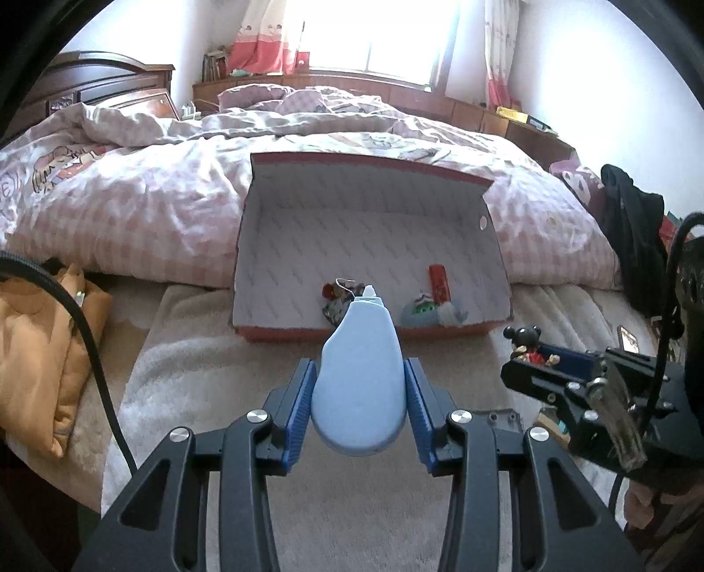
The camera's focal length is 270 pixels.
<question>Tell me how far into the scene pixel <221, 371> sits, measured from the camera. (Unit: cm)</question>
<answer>That's 21.8 centimetres.</answer>
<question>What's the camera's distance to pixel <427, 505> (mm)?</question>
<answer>Approximately 153 millimetres.</answer>
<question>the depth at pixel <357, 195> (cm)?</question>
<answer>About 30.2 centimetres from the camera.</answer>
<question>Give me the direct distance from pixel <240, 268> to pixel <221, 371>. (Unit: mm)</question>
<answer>roughly 97 millimetres</answer>
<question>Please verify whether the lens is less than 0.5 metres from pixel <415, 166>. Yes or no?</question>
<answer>yes</answer>
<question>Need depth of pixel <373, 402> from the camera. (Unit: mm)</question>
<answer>Looks like 101 millimetres.</answer>
